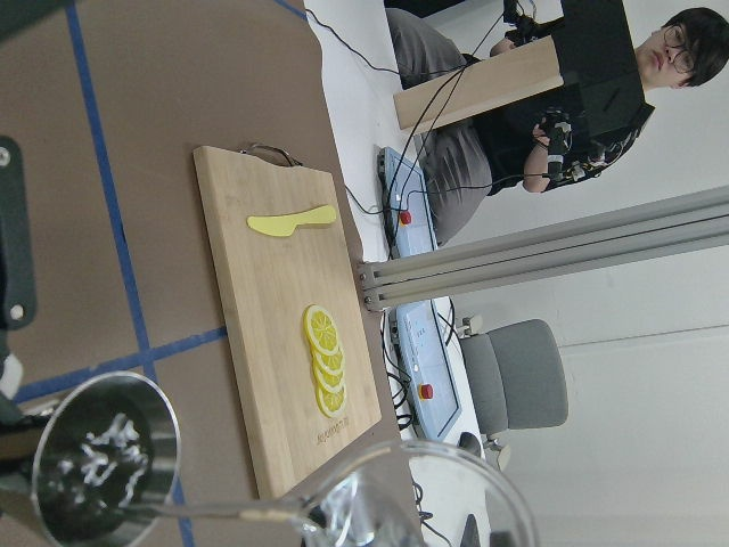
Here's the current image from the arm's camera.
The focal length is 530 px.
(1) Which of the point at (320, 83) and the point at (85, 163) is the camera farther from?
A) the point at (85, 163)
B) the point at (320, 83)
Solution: B) the point at (320, 83)
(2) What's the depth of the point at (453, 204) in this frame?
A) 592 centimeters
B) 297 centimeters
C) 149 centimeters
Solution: C) 149 centimeters
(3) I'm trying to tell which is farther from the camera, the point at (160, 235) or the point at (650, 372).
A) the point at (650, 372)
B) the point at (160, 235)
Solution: A) the point at (650, 372)
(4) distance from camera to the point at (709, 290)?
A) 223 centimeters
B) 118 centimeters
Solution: A) 223 centimeters
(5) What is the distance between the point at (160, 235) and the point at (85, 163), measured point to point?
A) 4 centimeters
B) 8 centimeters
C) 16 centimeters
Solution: B) 8 centimeters
